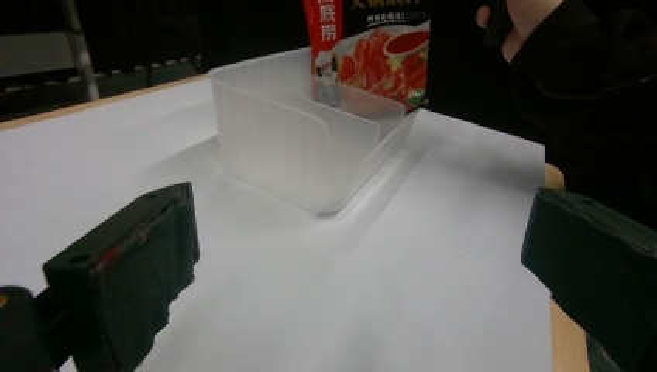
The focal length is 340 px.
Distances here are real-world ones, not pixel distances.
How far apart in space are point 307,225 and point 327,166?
0.186 ft

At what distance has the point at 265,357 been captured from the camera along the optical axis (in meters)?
0.184

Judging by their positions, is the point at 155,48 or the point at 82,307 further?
the point at 155,48

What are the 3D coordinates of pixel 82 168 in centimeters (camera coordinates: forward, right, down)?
(29.8, -21.8, -1.6)

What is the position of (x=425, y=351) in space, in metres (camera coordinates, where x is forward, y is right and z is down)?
(0.200, 0.059, 0.099)

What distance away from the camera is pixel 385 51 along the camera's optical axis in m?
0.382

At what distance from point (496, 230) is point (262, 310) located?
0.739 feet

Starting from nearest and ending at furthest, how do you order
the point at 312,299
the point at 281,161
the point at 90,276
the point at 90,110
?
the point at 90,276 < the point at 312,299 < the point at 281,161 < the point at 90,110

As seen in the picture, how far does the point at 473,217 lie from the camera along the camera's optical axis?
0.320 m

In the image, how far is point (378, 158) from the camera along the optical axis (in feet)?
1.069

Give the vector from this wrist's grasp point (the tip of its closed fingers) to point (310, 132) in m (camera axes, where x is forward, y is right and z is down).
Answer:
(0.128, -0.022, -0.045)

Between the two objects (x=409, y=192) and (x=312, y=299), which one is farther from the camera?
(x=409, y=192)

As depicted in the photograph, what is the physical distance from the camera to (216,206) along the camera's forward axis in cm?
28.0

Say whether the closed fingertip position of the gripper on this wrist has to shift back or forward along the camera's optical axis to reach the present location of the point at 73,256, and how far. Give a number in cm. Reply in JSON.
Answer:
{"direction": "back", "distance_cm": 5.5}

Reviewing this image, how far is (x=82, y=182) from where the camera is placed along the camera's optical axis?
28.2cm

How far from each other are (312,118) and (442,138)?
28.8 centimetres

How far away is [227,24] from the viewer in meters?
1.452

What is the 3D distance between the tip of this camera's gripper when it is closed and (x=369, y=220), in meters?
0.186

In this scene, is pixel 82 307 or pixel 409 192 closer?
pixel 82 307

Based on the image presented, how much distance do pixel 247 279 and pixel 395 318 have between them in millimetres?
101

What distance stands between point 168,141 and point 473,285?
321 millimetres

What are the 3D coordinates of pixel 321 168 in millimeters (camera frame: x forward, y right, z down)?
(255, -4, -13)

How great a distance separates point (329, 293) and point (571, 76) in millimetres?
281

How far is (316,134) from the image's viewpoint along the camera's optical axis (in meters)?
0.238

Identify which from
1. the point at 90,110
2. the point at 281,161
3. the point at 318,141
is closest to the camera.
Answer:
the point at 318,141

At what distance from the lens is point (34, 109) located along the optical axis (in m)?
1.611

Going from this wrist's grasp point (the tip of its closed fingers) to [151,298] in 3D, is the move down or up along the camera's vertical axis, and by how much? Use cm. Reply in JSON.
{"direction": "down", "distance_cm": 1.7}
